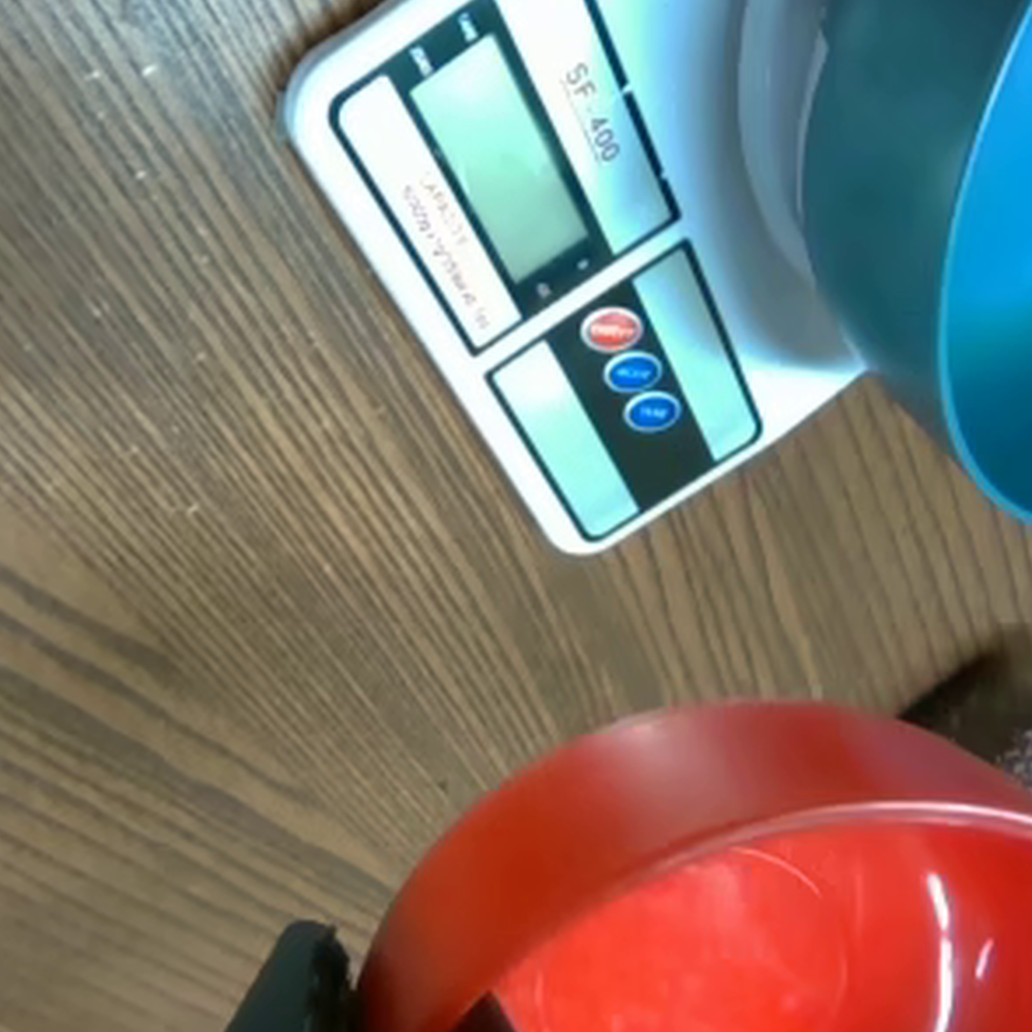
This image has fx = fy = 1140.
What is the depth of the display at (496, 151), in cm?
24.9
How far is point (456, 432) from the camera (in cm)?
29.0
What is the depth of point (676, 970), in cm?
10.1
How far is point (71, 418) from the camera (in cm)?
24.8
